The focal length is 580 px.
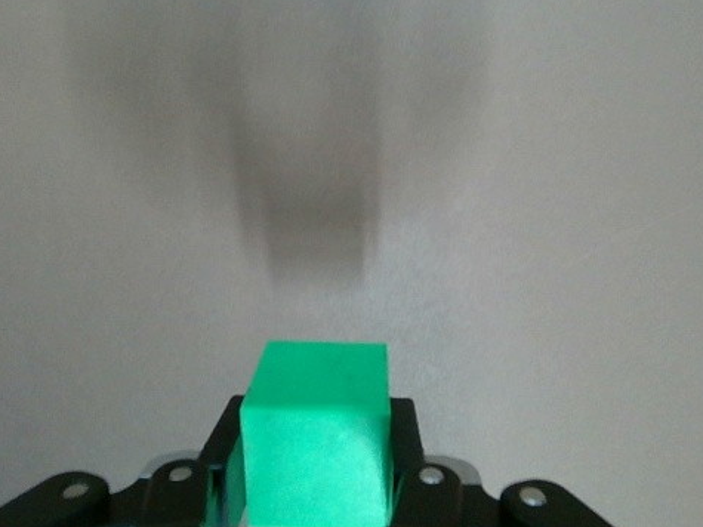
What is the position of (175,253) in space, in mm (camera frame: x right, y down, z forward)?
(-69, -4, 226)

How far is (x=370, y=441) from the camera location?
131 mm

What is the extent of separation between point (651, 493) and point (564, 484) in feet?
0.129

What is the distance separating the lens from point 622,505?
0.853ft

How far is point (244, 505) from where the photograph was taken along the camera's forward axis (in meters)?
0.147

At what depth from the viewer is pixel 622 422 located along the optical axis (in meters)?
0.246

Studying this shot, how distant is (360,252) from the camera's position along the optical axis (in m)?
0.224

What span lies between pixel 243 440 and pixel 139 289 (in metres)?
0.110

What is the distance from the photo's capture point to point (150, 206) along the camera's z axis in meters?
0.220

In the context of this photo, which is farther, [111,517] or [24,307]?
[24,307]

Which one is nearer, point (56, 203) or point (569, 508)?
point (569, 508)

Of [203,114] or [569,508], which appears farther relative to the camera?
[203,114]

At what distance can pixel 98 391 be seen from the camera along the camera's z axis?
0.814 feet

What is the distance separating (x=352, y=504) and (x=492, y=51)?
15.0 centimetres

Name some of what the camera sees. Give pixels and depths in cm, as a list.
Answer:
- green cube (317, 435): 13.1 cm

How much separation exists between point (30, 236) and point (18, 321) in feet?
0.126

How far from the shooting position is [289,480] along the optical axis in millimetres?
133

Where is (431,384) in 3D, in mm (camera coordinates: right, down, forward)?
(34, 51, 244)
